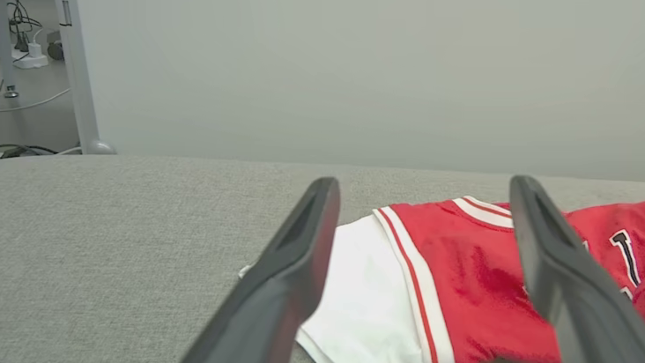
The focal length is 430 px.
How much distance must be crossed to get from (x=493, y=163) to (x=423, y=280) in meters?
0.516

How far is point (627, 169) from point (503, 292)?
654 mm

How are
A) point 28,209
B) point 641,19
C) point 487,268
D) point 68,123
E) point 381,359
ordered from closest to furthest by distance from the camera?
point 381,359 → point 487,268 → point 28,209 → point 641,19 → point 68,123

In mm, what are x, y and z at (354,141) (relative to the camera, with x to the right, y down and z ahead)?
(55, -68, 727)

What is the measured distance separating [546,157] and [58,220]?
0.710m

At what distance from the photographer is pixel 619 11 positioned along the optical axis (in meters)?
0.586

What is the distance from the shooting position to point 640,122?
2.236 feet

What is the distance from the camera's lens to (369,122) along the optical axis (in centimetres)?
70.6

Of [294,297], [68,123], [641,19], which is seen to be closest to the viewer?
[294,297]

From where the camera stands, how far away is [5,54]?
4.665 feet

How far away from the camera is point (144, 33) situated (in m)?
0.651

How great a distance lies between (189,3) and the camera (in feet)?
2.044

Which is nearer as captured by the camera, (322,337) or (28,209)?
(322,337)

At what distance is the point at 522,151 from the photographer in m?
0.722

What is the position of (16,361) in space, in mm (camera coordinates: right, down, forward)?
(-162, 97, 261)

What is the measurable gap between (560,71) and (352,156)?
1.235ft

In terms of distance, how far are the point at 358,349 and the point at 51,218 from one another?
26.8cm

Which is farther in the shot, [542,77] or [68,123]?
[68,123]

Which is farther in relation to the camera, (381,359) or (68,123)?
(68,123)

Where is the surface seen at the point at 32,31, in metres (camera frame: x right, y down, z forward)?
(-1.158, -0.609, 1.907)

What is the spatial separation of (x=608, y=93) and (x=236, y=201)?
0.642 meters

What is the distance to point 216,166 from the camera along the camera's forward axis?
46.4 cm

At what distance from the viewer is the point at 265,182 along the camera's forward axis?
43.0 centimetres
